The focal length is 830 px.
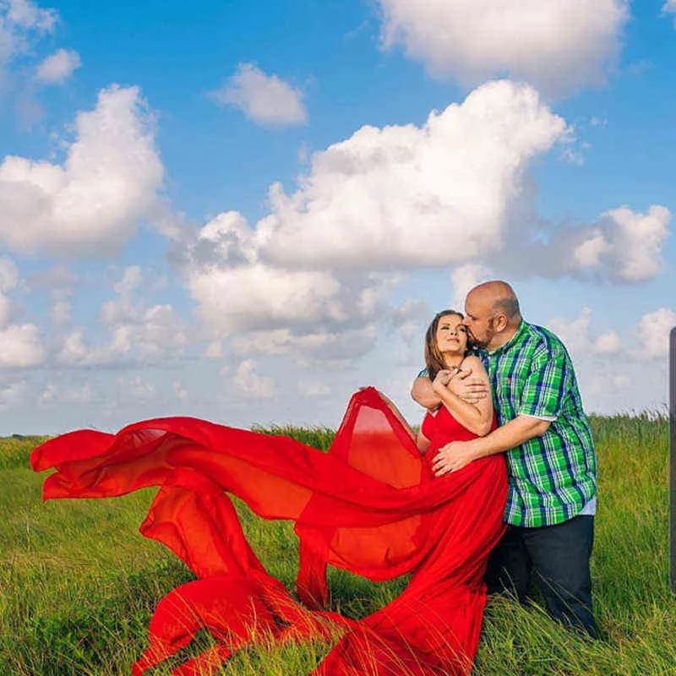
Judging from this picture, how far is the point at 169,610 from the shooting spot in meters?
5.39

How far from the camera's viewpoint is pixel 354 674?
15.2 ft

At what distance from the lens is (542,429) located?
5242 mm

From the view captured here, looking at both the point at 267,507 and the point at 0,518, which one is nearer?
the point at 267,507

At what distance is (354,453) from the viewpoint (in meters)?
5.81

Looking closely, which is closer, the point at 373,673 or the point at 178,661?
the point at 373,673

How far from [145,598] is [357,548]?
88.8 inches

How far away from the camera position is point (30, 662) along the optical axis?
5688 mm

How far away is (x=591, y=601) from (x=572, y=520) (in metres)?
0.57

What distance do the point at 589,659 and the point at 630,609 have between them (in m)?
1.92

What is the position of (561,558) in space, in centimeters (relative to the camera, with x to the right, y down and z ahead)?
(147, 144, 546)

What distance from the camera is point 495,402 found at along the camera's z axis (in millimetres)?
5465

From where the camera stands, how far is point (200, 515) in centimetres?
580

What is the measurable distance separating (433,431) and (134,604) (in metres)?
2.94

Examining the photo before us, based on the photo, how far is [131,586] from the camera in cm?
706

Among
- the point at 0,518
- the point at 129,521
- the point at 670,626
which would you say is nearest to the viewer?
the point at 670,626

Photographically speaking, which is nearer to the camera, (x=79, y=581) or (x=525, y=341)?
(x=525, y=341)

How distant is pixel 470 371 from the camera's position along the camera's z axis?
5.20m

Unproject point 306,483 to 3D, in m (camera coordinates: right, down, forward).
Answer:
(-0.21, 0.94, 5.40)

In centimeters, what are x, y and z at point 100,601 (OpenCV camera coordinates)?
(-192, 213, 675)

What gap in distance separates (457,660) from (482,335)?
1980 mm

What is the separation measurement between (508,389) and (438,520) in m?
0.96

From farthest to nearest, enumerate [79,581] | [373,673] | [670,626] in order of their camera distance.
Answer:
[79,581] > [670,626] > [373,673]
